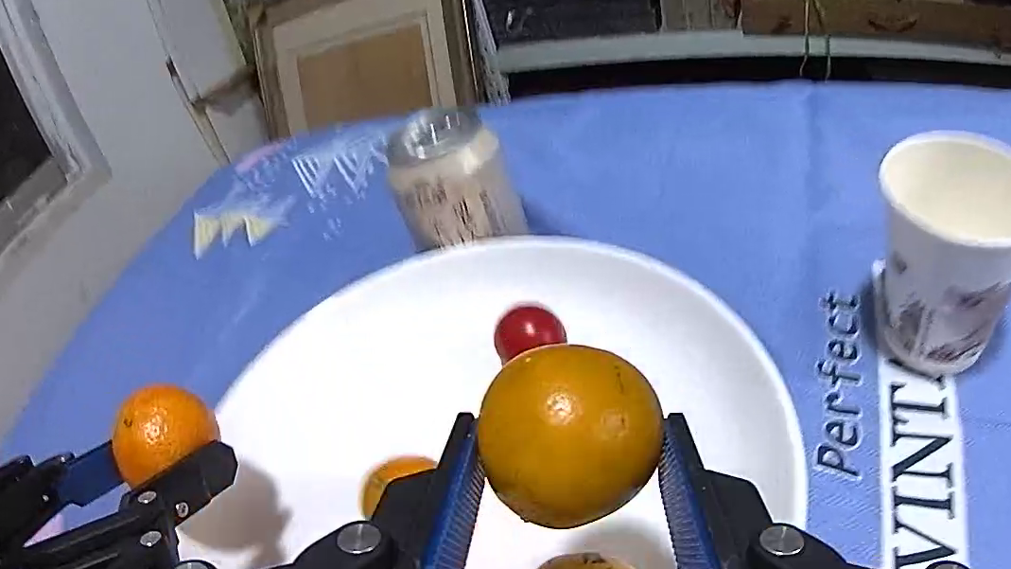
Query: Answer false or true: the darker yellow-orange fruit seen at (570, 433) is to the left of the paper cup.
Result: True
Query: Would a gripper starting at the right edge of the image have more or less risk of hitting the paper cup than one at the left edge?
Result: More
